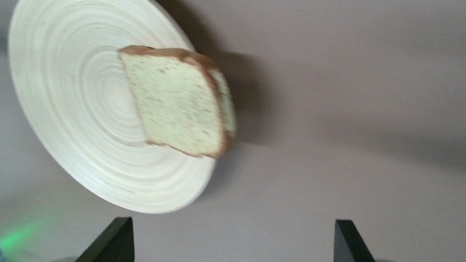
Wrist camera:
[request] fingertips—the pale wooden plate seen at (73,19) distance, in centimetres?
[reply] Distance is 33.5 cm.
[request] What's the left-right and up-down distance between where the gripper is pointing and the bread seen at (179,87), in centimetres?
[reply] It needs 6.3 cm left and 5.5 cm up.
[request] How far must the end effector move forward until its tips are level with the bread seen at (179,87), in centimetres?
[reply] Close to 16.8 cm.
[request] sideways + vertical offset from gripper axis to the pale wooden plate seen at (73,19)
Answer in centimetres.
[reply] It's 19.7 cm left and 12.7 cm up.
